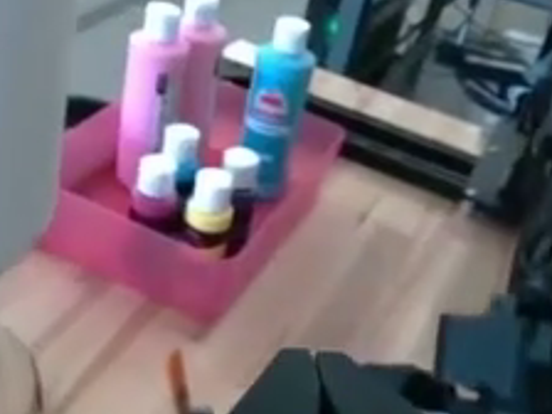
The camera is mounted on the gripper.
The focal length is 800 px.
| shallower of the spot at column 314, row 402 and the spot at column 181, row 16 | spot at column 314, row 402 |
| the spot at column 506, row 218/the spot at column 136, row 3 farther from lens | spot at column 136, row 3 |
| more distant of the spot at column 326, row 242 / the spot at column 269, row 383 | spot at column 326, row 242 |
